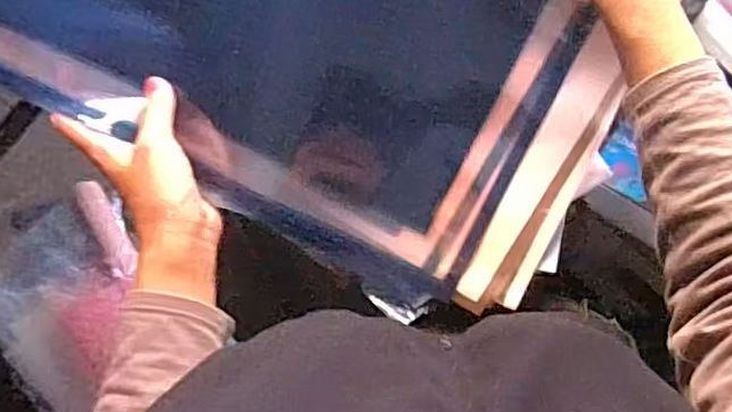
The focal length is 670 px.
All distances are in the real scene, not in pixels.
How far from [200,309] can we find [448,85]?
235mm

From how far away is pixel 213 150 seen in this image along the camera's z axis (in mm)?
531

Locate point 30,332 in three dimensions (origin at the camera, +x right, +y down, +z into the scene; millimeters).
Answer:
(-418, 166, 979)

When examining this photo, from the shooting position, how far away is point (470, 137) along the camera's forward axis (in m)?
0.497

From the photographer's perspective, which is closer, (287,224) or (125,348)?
(125,348)

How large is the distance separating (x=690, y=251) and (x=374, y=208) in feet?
0.793

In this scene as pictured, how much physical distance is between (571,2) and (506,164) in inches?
4.95

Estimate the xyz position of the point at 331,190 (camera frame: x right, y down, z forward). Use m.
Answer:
(-0.022, -0.012, 0.524)

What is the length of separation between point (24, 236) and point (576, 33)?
0.827 meters

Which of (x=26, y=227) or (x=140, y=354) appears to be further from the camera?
(x=26, y=227)

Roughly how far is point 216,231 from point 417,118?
0.541 feet

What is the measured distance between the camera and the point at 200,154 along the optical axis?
0.530 m

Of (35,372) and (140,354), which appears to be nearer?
(140,354)

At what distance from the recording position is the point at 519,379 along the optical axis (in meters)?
0.301

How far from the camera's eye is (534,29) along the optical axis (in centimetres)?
47.7

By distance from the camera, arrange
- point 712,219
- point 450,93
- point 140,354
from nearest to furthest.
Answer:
1. point 712,219
2. point 140,354
3. point 450,93

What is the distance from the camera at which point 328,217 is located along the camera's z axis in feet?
1.700

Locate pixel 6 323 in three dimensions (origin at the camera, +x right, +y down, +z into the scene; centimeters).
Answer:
(-45.1, 15.6, 99.2)

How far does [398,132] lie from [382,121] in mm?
15

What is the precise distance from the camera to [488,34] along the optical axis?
490 mm

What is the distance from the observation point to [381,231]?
20.17 inches

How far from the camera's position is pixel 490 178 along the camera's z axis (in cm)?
49.6

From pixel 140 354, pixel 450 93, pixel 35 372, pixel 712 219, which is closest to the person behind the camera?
pixel 712 219
